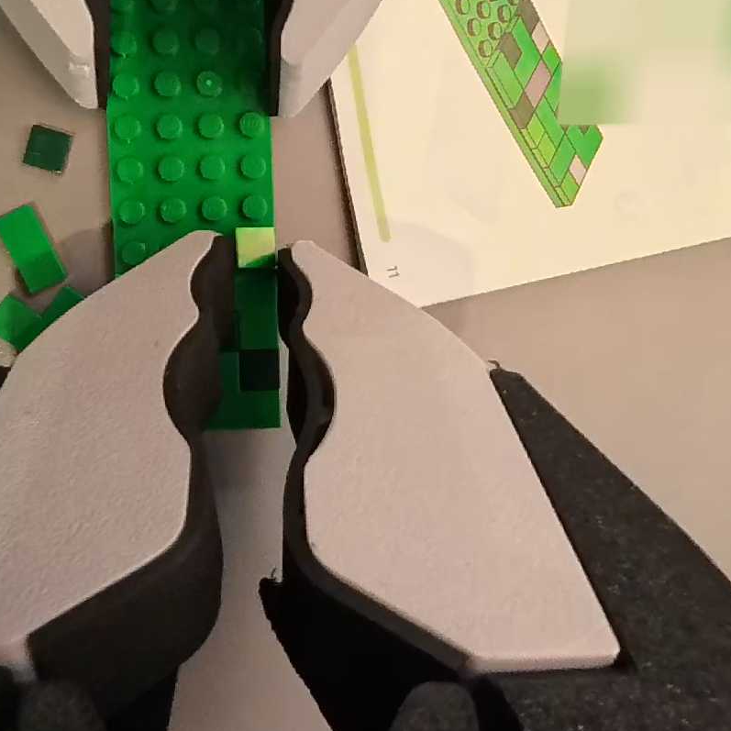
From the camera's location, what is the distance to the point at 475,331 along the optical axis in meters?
0.172

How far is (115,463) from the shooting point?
78 millimetres

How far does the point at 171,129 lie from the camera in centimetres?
13.5

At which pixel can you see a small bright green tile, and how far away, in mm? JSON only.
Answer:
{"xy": [253, 244], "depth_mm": 140}

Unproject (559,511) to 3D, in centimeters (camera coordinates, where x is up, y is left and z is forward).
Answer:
(-1.4, -1.8, 8.2)

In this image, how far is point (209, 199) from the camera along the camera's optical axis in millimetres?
139

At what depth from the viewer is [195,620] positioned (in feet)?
0.251

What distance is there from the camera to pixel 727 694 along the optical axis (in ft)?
0.224

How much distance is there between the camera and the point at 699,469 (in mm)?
197

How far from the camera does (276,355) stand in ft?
0.479

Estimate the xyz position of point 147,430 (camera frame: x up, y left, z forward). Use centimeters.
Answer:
(-0.7, 2.6, 8.3)
